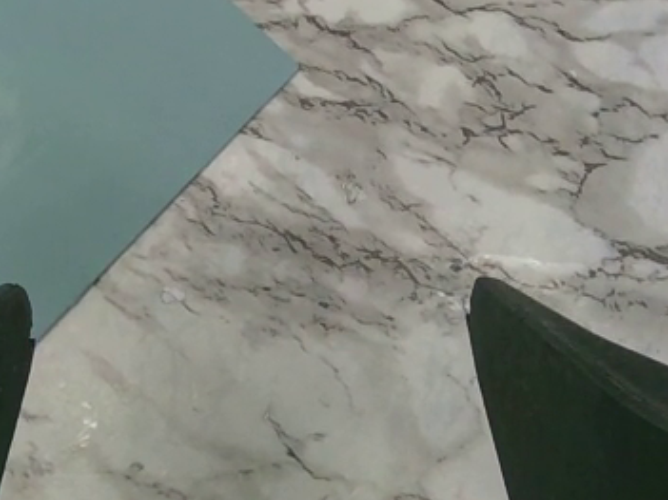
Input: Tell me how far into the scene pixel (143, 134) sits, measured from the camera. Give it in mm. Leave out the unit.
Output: 243
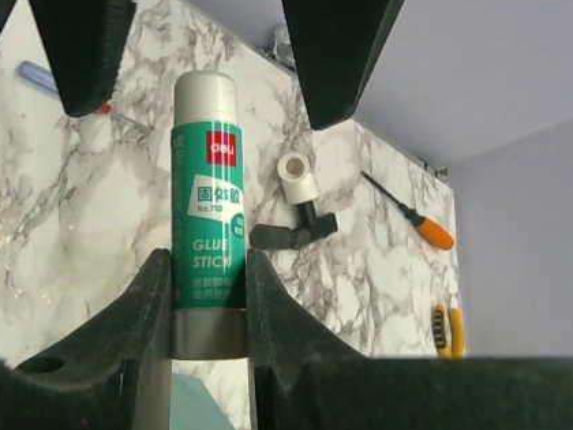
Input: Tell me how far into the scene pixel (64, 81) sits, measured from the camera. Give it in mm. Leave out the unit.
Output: 91
